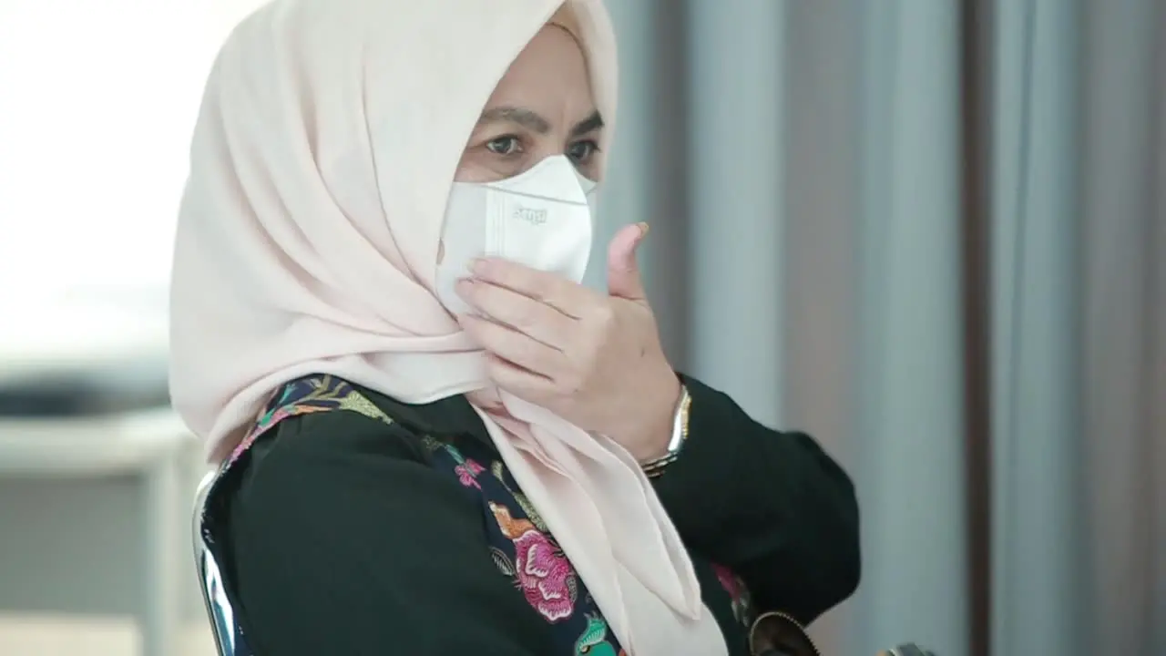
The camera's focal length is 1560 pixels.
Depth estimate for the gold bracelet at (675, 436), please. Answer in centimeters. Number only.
105.3
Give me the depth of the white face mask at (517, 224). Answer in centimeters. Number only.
100.9
